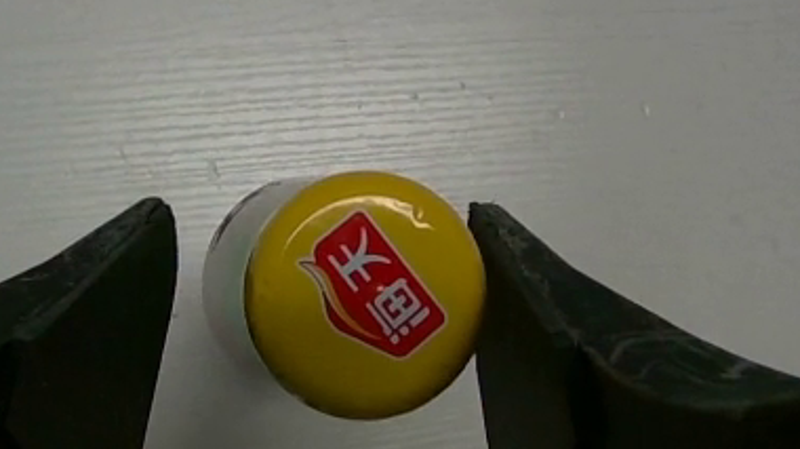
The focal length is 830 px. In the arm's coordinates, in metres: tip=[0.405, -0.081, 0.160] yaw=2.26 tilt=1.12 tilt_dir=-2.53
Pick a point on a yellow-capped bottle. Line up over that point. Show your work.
Yellow-capped bottle: pixel (365, 291)
Spot straight below the gripper: (318, 219)
Error right in the image ≈ 0.003 m
Error up in the image ≈ -0.014 m
Image right, in the arm's axes = (cos(yaw), sin(yaw)) = (cos(2.26), sin(2.26)) = (-0.636, 0.772)
Image up, in the arm's axes = (-sin(yaw), cos(yaw)) = (-0.772, -0.636)
Move = error right * image right + error up * image up = 0.003 * (-0.636, 0.772) + (-0.014) * (-0.772, -0.636) = (0.009, 0.011) m
Target = tip + move = (0.405, -0.081) + (0.009, 0.011) = (0.414, -0.070) m
Length of the move = sqrt(0.009^2 + 0.011^2) = 0.014 m
Lined up before moving (within 0.02 m)? 0.014 < 0.02, so yes
